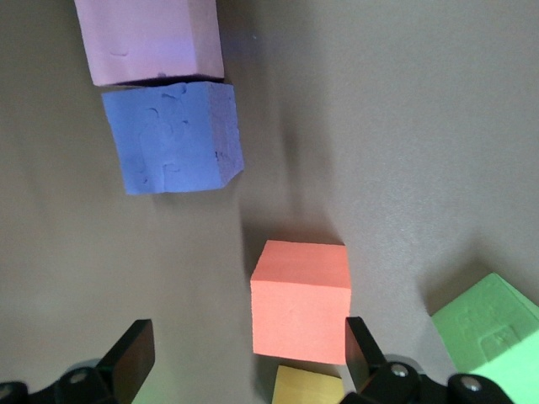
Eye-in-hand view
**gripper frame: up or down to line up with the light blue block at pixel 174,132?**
It's up in the gripper's frame.

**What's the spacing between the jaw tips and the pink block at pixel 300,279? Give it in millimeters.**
Around 50 millimeters, I'd say.

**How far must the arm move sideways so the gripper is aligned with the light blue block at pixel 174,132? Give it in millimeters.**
About 42 millimeters to the left.

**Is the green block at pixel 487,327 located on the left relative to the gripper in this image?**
No.

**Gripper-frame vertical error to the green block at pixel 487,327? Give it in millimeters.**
Shift 27 millimeters down.

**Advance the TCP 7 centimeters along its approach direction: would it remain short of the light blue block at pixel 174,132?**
No.

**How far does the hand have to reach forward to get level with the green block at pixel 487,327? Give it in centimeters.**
4.2 centimeters forward.

